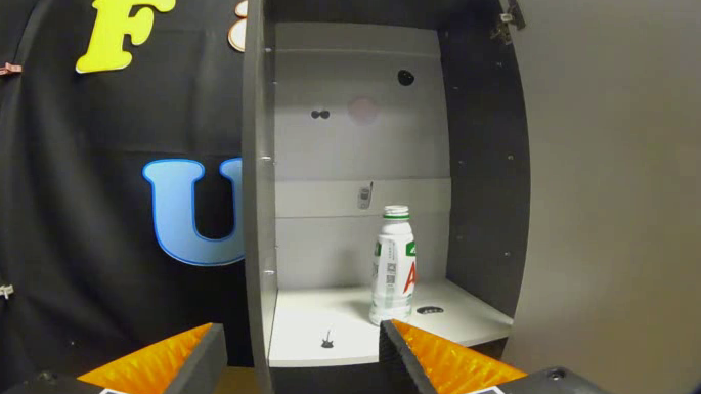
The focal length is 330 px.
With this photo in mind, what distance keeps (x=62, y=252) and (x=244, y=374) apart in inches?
25.53

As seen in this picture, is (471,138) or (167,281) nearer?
(471,138)

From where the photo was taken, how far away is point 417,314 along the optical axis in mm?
522

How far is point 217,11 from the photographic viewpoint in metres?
0.747

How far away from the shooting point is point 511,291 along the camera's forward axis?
46.2cm

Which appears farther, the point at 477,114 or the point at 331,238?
the point at 331,238

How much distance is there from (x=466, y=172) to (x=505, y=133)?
156 mm

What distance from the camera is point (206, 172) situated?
76.0 cm

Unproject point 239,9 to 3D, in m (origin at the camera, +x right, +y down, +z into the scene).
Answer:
(-0.306, -0.623, 0.770)

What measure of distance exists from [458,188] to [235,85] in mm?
624

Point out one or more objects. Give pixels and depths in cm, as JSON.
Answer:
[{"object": "cabinet", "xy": [364, 209], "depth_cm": 65.2}, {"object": "bottle", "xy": [393, 266], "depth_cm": 46.1}]

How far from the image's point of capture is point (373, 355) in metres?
0.388

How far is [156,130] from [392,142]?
59.0cm

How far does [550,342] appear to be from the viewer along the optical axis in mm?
327

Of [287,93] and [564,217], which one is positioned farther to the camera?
[287,93]

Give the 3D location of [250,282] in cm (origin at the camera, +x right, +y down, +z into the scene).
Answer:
(-10.7, 11.0, 33.7)

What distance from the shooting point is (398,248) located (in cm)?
46.0

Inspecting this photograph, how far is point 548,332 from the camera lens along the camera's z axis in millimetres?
336
